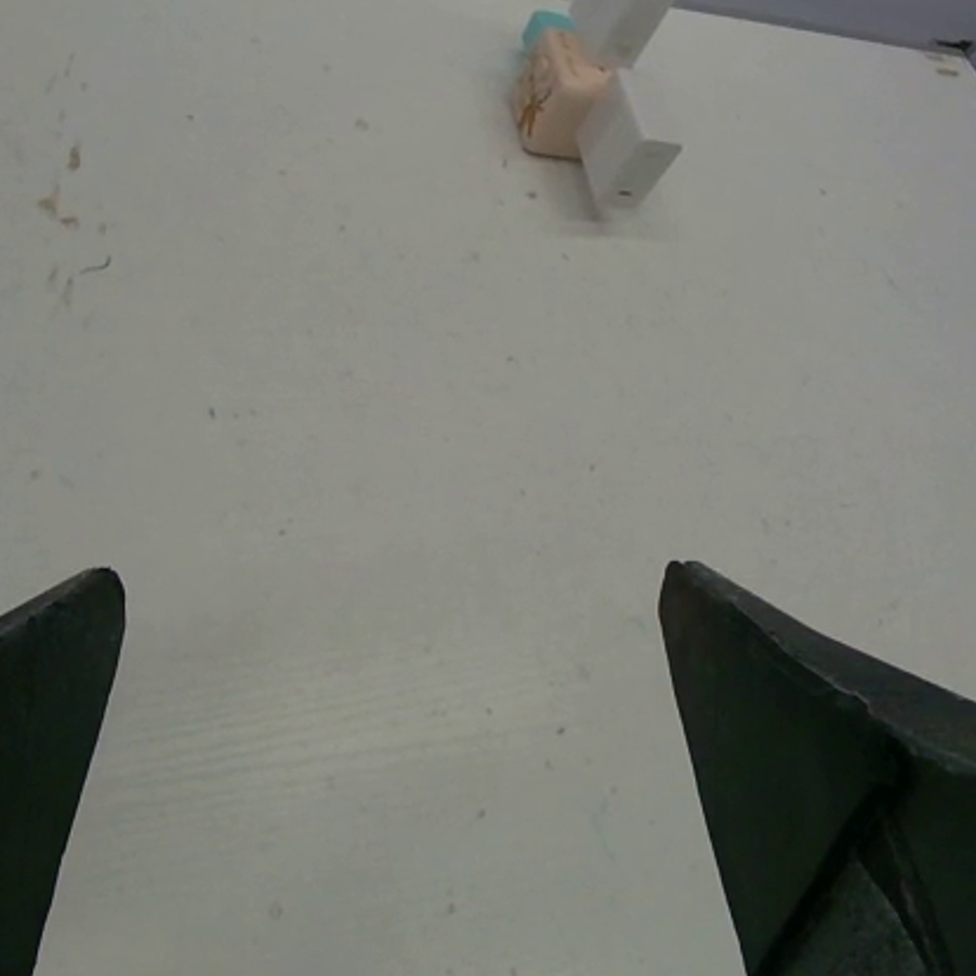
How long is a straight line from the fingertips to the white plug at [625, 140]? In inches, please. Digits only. 16.4
